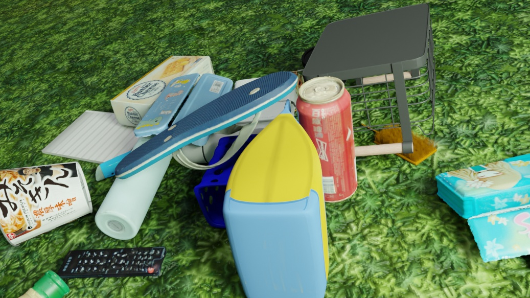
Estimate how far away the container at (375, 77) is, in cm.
71.3
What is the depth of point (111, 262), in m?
0.639
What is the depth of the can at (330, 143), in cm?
61.4
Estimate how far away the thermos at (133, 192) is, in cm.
74.5
